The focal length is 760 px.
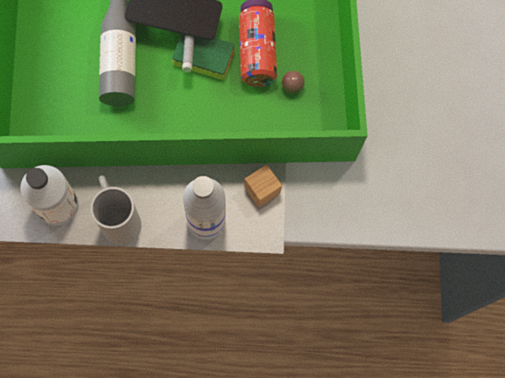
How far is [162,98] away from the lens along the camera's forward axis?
1323mm

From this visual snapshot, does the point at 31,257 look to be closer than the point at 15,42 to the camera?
No

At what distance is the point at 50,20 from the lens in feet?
4.463

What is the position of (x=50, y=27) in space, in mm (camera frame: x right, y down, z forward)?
(-361, -288, 1356)

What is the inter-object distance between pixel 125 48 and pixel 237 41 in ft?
0.668

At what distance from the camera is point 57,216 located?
3.966 feet

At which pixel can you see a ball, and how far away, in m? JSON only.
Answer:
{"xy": [293, 82], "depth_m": 1.298}

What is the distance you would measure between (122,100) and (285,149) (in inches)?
11.54

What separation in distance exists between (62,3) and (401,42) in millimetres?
616

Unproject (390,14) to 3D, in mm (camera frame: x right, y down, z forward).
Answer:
(252, -320, 1391)

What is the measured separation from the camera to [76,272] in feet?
6.725

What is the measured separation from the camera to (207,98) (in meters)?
1.325

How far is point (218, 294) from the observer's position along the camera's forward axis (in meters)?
2.044

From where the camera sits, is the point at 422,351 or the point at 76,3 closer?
the point at 76,3

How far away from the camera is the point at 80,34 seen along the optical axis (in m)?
1.354

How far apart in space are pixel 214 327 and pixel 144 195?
830 millimetres

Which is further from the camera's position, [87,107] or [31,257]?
[31,257]

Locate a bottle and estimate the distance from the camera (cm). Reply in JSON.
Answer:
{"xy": [50, 195], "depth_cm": 114.3}

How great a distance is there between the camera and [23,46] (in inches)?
52.91
